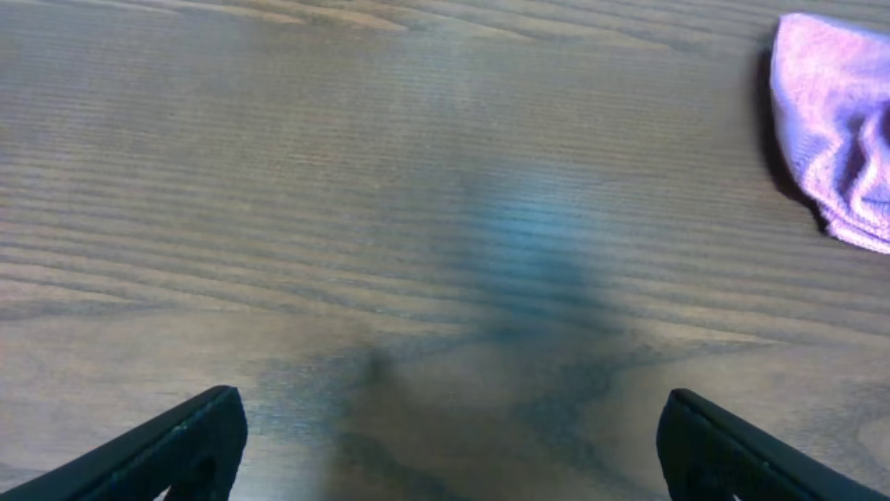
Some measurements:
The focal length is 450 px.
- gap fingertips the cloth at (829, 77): 300 mm.
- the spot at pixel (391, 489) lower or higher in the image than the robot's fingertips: Lower.
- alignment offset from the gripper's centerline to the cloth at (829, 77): Right by 217 mm, up by 49 mm.
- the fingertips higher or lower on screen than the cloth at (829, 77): Lower.
